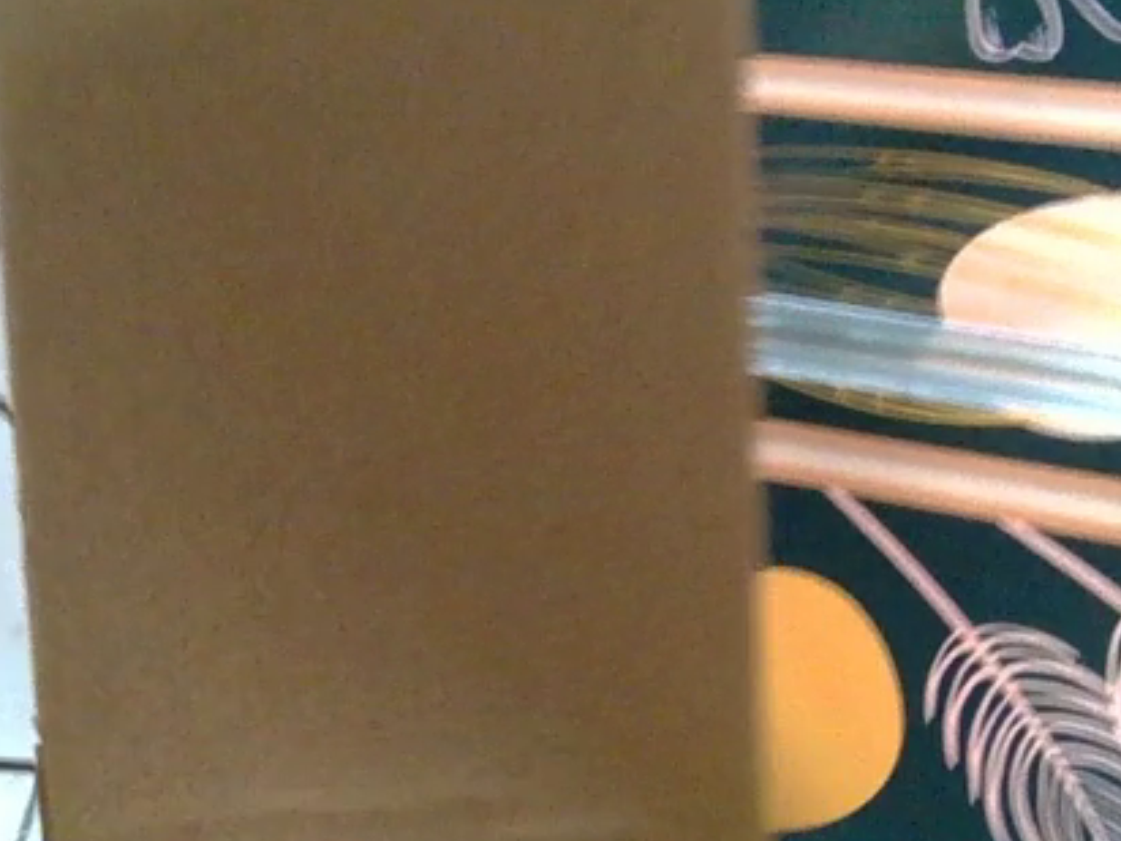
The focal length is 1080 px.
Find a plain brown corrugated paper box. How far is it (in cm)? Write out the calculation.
Location: (374, 164)
Endpoints: (25, 520), (752, 510)
Size in the image = sqrt((752 - 25)**2 + (520 - 510)**2) = 727 px
Actual size ~ 5.3 cm
Depth = focal length * actual size / size in the image = 1080 * 5.3 / 727 = 7.9 cm
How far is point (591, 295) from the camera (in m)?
0.080
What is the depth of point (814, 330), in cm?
76.3
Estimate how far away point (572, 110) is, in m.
0.079
